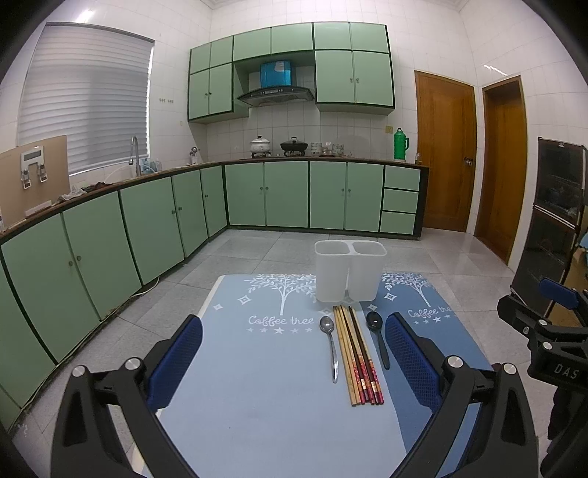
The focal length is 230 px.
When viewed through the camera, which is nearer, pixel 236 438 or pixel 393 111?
pixel 236 438

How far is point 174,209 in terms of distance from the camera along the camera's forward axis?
5.104 feet

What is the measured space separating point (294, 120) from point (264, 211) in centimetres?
118.9

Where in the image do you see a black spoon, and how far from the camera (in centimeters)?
(379, 336), 38.3 centimeters

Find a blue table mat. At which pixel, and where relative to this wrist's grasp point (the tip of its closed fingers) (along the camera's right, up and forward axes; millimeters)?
(265,386), offset (-44, -174, 168)

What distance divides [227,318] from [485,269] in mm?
2201

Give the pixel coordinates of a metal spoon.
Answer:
(331,346)

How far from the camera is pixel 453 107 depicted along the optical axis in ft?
6.002

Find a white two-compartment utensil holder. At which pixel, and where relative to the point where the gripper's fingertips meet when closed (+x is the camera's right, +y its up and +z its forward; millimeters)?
(349, 270), offset (116, -7, 331)

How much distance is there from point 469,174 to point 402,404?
3.060 meters

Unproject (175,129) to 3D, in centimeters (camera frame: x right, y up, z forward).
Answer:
(-134.6, 137.4, 203.8)

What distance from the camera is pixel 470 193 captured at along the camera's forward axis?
7.279 ft

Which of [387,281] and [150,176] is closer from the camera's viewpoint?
[387,281]

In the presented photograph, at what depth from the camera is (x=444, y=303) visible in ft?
1.467

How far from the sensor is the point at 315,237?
2250 millimetres

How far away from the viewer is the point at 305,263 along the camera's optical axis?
5.769 feet

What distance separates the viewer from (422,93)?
6.157ft

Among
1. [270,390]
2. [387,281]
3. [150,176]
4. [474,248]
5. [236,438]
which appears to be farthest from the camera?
[474,248]

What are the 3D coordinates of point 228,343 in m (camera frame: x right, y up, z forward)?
(-0.122, -0.173, 0.379)

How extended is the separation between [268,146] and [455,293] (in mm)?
2291

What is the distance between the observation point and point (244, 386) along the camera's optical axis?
0.970 ft
